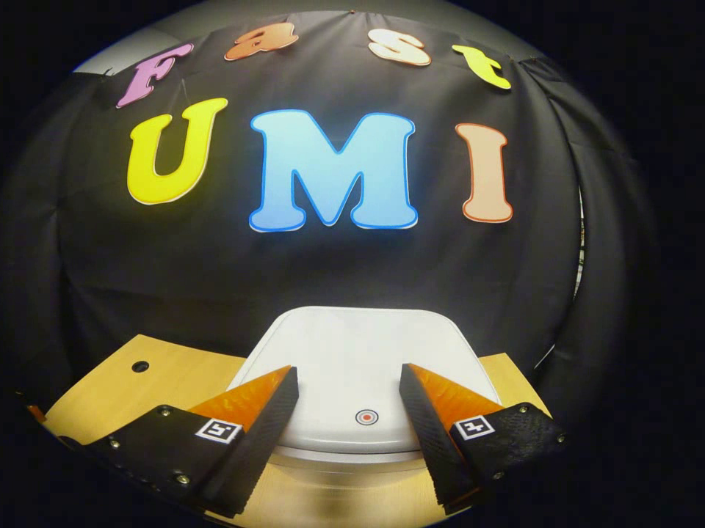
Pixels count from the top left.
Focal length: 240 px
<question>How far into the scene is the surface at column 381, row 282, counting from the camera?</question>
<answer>483 mm.</answer>
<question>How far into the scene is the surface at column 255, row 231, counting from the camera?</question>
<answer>420 mm.</answer>
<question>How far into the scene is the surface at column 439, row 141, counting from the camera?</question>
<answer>409 mm.</answer>
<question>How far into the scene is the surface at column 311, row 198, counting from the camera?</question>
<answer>411 mm.</answer>
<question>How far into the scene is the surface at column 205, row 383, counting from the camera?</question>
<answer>358 mm.</answer>
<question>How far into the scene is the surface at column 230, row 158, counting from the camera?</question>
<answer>371 mm.</answer>
